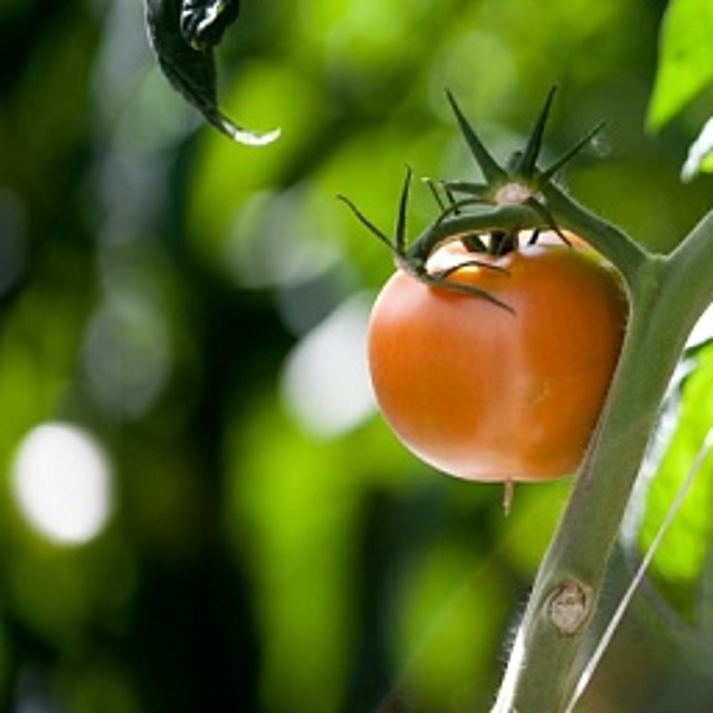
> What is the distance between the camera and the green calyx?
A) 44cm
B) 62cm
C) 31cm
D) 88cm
D
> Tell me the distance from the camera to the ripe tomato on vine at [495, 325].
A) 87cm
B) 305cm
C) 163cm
A
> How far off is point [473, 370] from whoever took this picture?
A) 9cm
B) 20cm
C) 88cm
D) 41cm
C
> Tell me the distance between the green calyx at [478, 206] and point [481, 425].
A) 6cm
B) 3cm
A
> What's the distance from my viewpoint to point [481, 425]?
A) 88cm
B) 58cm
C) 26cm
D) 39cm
A
